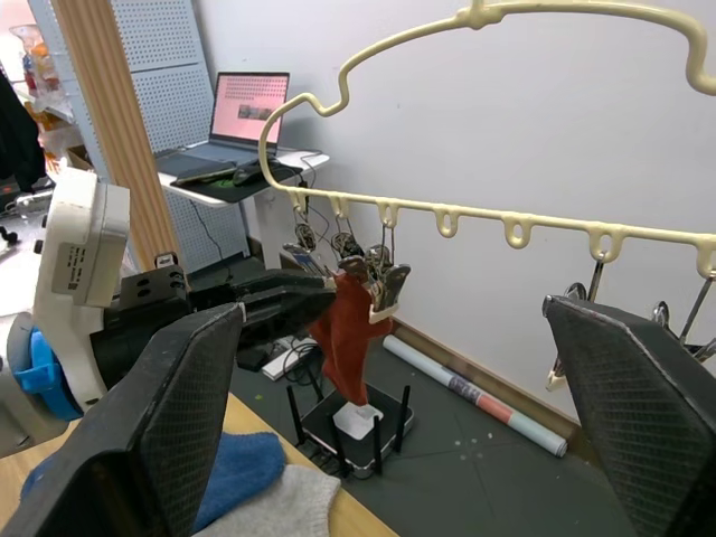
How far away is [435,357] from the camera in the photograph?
1.396 m

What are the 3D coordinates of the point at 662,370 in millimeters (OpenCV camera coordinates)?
(47, 17, 67)

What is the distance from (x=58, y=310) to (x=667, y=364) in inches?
7.57

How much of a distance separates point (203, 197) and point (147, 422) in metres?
1.115

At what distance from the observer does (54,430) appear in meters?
0.200

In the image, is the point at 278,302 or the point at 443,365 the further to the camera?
the point at 443,365

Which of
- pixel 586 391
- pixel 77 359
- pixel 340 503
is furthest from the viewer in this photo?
pixel 340 503

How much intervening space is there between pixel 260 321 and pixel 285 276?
0.029 meters

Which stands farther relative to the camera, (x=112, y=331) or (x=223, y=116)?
(x=223, y=116)

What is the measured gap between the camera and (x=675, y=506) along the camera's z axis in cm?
6.4

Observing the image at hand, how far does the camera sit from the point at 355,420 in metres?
1.184

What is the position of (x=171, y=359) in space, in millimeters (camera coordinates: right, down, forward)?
(-31, 16, 71)

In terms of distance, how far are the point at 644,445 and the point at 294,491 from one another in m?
0.382

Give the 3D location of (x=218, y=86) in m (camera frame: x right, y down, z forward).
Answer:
(-0.458, -0.586, 1.428)

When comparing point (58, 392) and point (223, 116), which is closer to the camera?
point (58, 392)

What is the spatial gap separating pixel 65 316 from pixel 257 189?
95.1 centimetres

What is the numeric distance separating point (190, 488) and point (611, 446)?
7.5 centimetres

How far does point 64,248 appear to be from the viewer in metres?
0.154

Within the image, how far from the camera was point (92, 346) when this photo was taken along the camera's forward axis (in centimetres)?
18.1

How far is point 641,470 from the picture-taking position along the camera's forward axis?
0.071m

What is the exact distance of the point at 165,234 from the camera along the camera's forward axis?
51.9cm

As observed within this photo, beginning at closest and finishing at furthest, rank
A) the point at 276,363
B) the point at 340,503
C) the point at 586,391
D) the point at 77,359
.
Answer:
the point at 586,391, the point at 77,359, the point at 340,503, the point at 276,363

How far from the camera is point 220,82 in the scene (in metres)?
1.422
